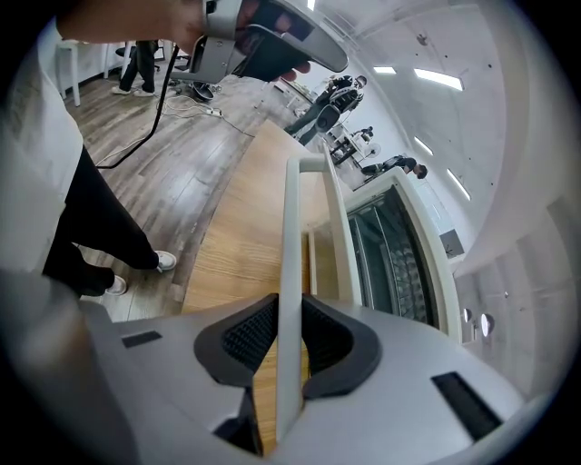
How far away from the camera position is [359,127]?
4.45 metres

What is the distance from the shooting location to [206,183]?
3.465 feet

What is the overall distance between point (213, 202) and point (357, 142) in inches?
139.83

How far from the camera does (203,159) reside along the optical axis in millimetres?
1112

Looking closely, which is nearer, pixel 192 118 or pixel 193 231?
pixel 193 231

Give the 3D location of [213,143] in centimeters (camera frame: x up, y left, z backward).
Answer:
(94.6, 84.4, -124.7)

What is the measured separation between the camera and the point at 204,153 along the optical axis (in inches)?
44.89

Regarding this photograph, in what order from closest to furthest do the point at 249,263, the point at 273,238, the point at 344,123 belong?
the point at 249,263
the point at 273,238
the point at 344,123

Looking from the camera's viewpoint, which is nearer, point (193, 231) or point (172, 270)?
point (172, 270)

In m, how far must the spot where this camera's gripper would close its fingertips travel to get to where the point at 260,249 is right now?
0.18

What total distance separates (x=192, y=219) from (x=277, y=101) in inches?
163.16

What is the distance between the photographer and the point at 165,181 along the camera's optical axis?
82.9 centimetres

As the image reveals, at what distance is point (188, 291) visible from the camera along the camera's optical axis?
0.17m

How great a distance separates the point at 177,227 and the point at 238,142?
1.27 m

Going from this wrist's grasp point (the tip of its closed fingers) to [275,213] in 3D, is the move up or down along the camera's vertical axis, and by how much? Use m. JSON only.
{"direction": "up", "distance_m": 0.092}

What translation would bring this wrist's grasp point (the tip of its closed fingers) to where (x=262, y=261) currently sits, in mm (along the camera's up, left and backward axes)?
(-12, 50, -168)

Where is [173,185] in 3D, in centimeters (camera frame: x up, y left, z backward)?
(34.5, 92.4, -86.7)

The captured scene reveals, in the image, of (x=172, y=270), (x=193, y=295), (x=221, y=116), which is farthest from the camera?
(x=221, y=116)

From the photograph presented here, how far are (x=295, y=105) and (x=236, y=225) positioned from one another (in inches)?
201.66

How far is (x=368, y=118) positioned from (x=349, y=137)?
279.5 centimetres

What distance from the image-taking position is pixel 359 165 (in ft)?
18.42

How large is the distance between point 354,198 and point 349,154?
151.32 inches

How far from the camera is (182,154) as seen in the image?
3.224ft

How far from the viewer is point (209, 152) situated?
1.18m

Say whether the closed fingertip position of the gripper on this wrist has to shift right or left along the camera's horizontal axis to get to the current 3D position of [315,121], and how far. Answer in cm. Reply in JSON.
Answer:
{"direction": "right", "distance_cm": 42.0}

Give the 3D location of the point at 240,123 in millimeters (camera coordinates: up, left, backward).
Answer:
(1528, 735, -1642)

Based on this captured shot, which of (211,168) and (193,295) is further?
(211,168)
